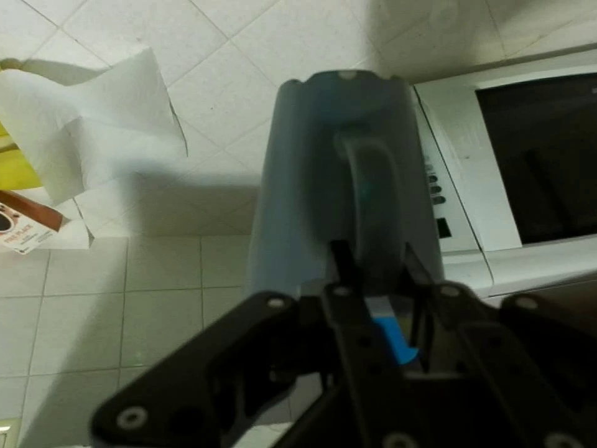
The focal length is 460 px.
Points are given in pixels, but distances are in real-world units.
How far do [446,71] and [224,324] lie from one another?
49.8 cm

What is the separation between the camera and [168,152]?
0.564 meters

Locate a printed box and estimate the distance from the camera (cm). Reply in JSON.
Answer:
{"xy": [0, 218], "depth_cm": 59.2}

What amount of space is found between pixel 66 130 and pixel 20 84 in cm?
7.4

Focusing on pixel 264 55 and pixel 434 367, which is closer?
pixel 434 367

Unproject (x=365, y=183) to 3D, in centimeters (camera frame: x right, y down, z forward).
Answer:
(2.2, -1.4, 15.4)

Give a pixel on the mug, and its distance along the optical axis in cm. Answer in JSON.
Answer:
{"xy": [300, 168], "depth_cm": 18.7}

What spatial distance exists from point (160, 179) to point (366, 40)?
31.9 cm

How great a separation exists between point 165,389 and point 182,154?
20.27 inches

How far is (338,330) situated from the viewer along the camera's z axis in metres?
0.103

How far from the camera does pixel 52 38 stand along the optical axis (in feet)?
1.386

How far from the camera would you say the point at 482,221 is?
0.396m

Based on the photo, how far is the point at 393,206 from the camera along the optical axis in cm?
15.1

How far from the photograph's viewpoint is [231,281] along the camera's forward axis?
2.313 ft

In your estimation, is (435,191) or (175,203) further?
(175,203)

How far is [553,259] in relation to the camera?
0.376 metres

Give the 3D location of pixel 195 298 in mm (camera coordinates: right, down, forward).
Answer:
(-155, 112, 679)

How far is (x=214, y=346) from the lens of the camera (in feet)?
0.335

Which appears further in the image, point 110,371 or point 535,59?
point 110,371
